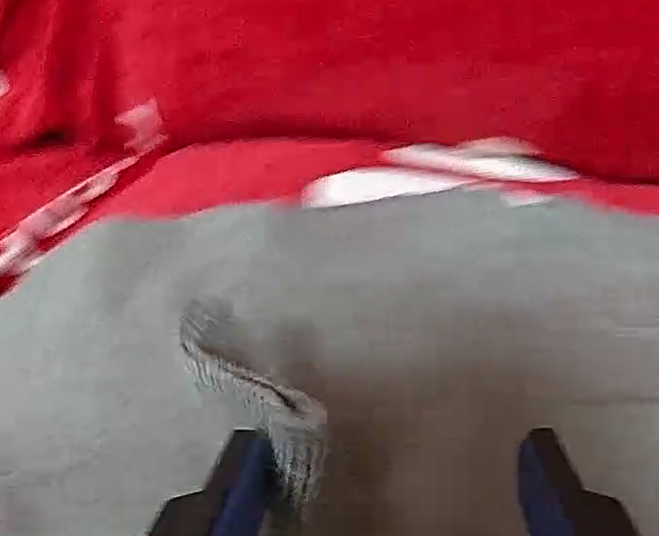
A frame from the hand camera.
How far off is the point at (173, 134) from whoever took this picture? (in cm) Number only. -> 38.5
What's the straight distance from the point at (632, 157) over to the point at (375, 229)? (in cm) Number only. -> 13.2
how far apart the point at (337, 140) and the point at (173, 134)
(in cm) Number only. -> 12.2
